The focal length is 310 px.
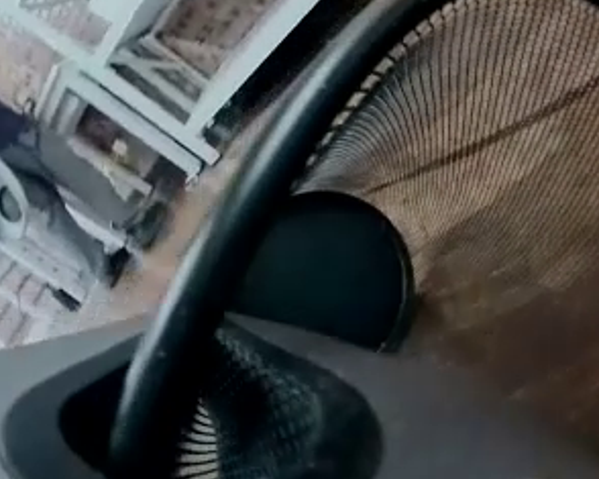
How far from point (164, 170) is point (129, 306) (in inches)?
44.67

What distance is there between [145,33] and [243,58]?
747 millimetres

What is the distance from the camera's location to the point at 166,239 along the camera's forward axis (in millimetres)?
1055

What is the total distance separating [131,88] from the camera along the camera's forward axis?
0.878 metres

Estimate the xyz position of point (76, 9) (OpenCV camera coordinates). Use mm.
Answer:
(-1109, -1183, 1014)

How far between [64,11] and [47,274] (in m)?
1.534

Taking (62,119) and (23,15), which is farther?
(62,119)

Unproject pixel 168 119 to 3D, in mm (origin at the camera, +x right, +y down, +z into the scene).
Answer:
(-461, -427, 972)

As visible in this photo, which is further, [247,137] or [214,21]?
[214,21]

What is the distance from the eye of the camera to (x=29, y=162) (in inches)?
34.02

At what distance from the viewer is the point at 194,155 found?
1224mm

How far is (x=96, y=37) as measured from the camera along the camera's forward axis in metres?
1.151

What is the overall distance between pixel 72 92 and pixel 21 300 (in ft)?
6.309

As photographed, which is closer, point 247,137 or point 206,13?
point 247,137

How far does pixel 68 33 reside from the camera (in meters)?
1.096

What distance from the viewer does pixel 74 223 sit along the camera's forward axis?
111.0 centimetres

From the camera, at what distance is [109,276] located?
1.220 meters

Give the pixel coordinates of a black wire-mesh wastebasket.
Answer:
[536, 184]
